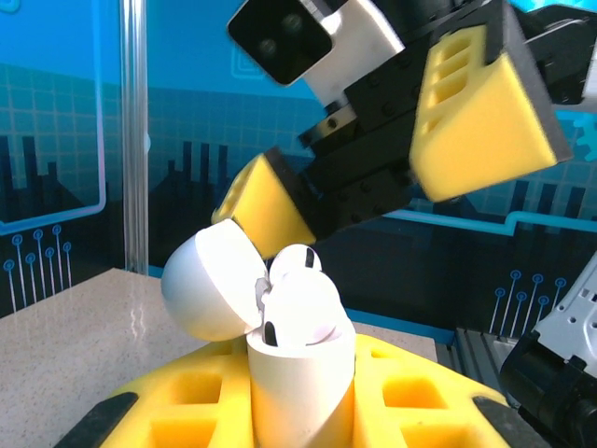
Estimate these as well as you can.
How far is the point at (430, 63) from where the picture was taken? Report lengths in centimeters. Answer: 12.3
Give the depth of the point at (198, 192) relative to the camera. Report lengths in centimeters. Answer: 80.6
Could you estimate how far the point at (565, 278) is from the camera? Report lengths in centimeters. Answer: 64.5
depth of the point at (465, 408)
Report lengths in centimeters. Answer: 6.4
Give me the range from the camera to the point at (152, 27). Report lengths in centimeters. Answer: 74.1
Tell me the distance from the viewpoint to the point at (32, 183). Report lengths in centimeters. Answer: 61.1
What's the 3D distance the point at (247, 41) to the point at (430, 63)? Report lengths in centimeters. Answer: 8.4
Measure the point at (32, 183) to the point at (465, 408), straight line. Report lengths in centimeters. Answer: 73.6
